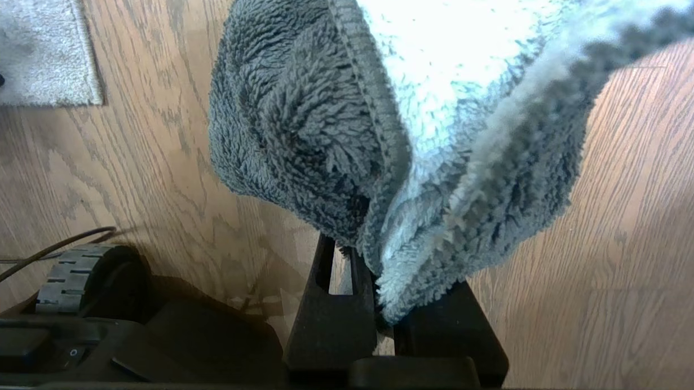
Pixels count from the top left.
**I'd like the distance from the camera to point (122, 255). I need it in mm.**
480

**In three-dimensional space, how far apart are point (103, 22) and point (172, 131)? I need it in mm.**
139

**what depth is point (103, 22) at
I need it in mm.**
405

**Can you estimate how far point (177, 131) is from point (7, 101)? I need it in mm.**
187

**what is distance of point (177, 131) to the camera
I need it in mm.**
456

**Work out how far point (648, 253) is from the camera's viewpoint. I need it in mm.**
527

